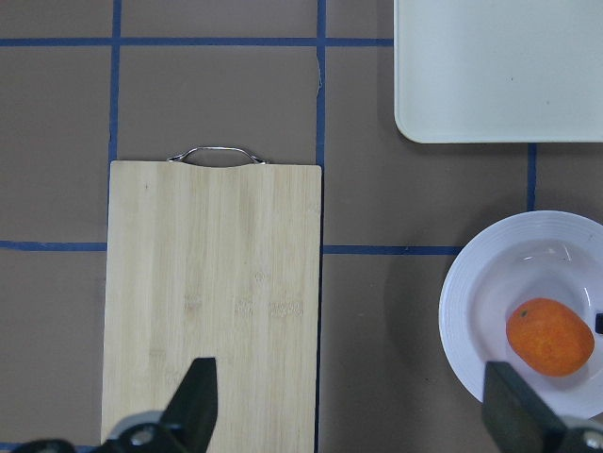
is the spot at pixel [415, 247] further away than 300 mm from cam Yes
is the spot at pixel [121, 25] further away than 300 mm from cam Yes
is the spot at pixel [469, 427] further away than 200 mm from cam Yes
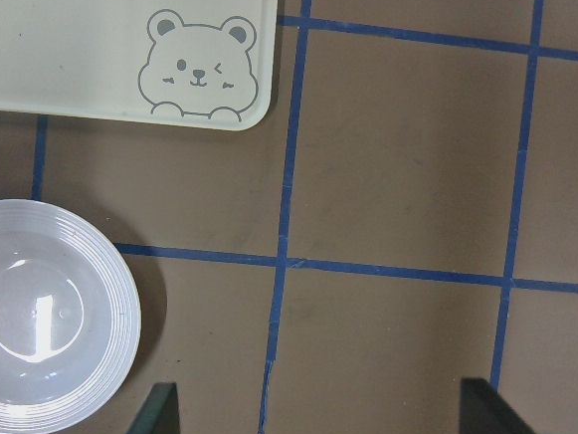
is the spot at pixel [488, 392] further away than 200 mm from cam No
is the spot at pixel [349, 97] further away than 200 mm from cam Yes
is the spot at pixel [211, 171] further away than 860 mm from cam No
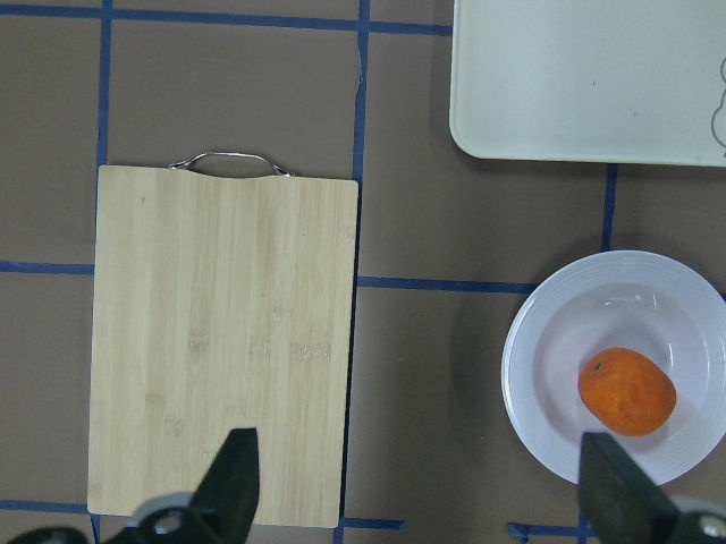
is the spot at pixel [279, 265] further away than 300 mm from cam Yes
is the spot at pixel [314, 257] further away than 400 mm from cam Yes
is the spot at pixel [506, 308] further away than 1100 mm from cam No
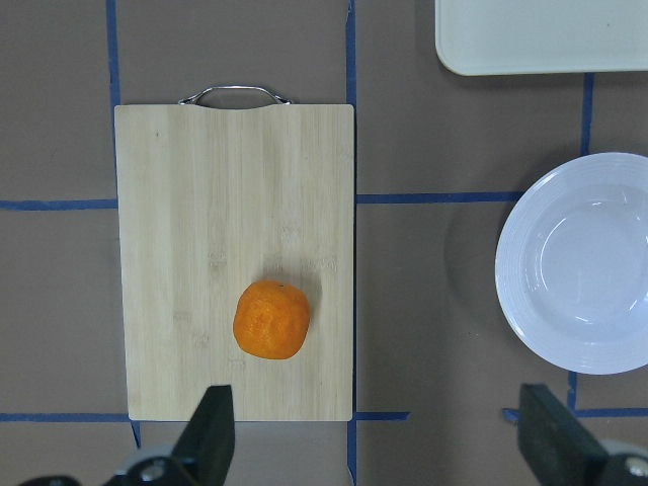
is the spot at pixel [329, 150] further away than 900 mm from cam No
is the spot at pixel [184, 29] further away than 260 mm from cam Yes
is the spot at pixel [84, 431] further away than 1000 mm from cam No
